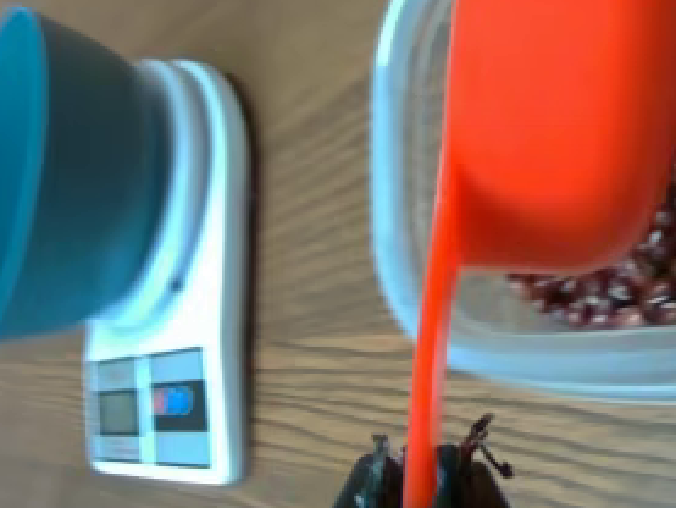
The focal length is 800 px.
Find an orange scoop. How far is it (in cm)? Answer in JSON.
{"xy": [574, 18], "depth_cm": 9.5}
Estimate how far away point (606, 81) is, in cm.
9.5
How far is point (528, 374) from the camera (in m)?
0.161
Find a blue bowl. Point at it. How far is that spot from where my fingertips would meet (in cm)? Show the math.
Where the fingertips would meet: pixel (443, 500), depth ≈ 9.5 cm
Blue bowl: pixel (64, 137), depth ≈ 33.2 cm
Ahead = object depth − fingertip depth = 33.2 − 9.5 = 23.7 cm
Right of the fingertips ≈ -16.0 cm
Down from the fingertips ≈ -6.5 cm
Straight-line distance = √(ahead² + right² + down²) = √(23.7² + (-16.0)² + (-6.5)²) = 29.3 cm
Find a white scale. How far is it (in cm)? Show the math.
Position in the image: (167, 338)
Edges: (163, 479), (169, 62)
Span in pixels = √((169 − 163)² + (479 − 62)²) = 417 px
Physical span ≈ 20.8 cm
Distance = focal length × physical span / span in pixels = 800 × 20.8 / 417 = 39.9 cm
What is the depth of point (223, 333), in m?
0.362
